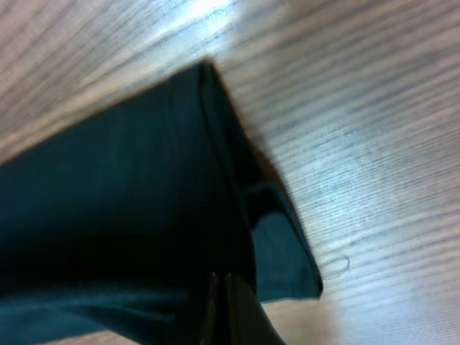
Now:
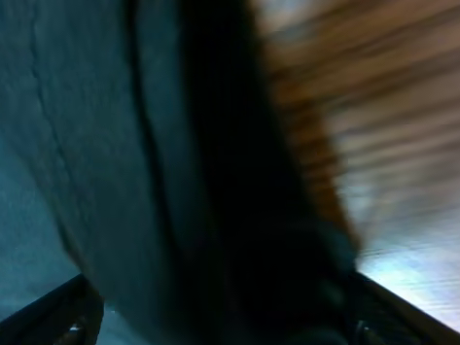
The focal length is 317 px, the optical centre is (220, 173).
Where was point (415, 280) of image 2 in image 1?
[317, 212]
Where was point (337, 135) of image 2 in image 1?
[267, 148]
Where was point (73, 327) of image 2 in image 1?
on the gripper
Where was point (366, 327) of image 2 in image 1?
on the gripper
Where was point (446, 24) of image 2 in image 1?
[292, 110]
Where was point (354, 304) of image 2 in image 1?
on the gripper
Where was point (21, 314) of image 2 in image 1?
on the gripper
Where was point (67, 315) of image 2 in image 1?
on the gripper
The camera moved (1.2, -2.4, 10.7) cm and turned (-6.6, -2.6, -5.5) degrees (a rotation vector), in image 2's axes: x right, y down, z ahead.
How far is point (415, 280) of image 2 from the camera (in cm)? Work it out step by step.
Match in image 1: (317, 212)
Lens distortion: small
Without the rotation = (317, 212) rotated by (6.6, 2.6, 5.5) degrees = (329, 185)
Disparity in y = 185 - 280 = -95 px
Pixels from centre = 185 - 173 = 12 px
Depth = (focal length * move down - pixels from centre * move ahead) / disparity = (317 * (-2.4) - 12 * 10.7) / (-95) = (-760.8 - 128.4) / (-95) = -889.2 / (-95) = 9.4 cm
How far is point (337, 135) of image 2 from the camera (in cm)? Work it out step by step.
Match in image 1: (267, 148)
Lens distortion: small
Without the rotation = (267, 148) rotated by (6.6, 2.6, 5.5) degrees = (287, 116)
Disparity in x = 287 - 337 = -50 px
Pixels from centre = 287 - 220 = 67 px
Depth = (focal length * move right - pixels from centre * move ahead) / disparity = (317 * 1.2 - 67 * 10.7) / (-50) = (380.4 - 716.9) / (-50) = -336.5 / (-50) = 6.7 cm
